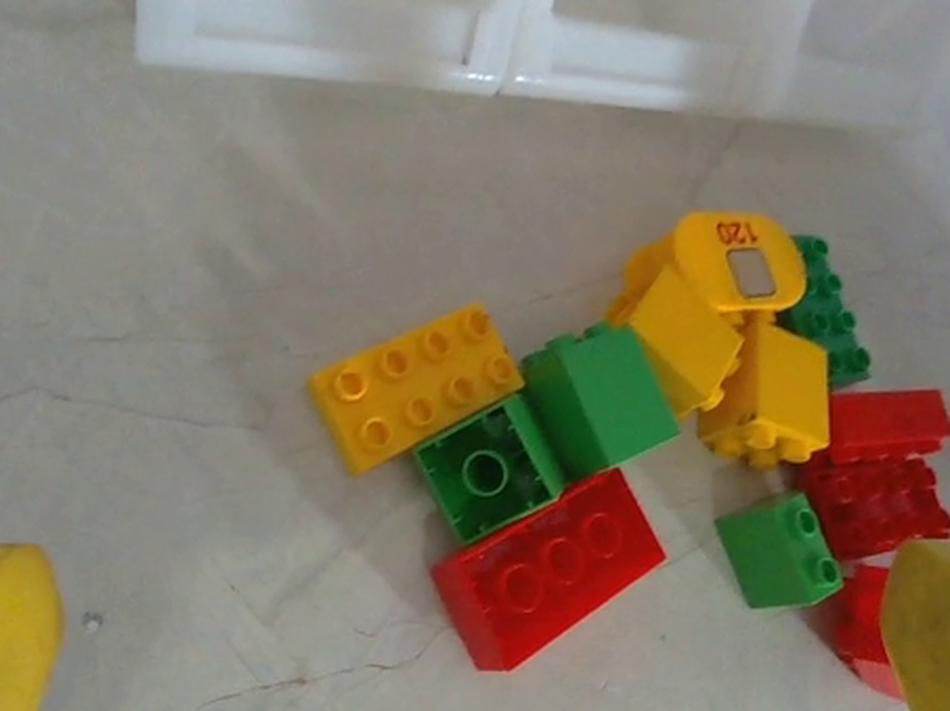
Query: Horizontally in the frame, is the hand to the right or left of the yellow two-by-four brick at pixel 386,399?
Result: right
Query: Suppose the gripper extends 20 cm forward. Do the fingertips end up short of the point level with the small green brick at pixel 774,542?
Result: No.
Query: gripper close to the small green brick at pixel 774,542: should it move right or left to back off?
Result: left
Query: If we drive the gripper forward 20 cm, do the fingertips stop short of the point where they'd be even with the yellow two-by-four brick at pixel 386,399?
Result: No.
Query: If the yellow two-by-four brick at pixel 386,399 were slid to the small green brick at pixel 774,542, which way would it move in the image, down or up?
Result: down
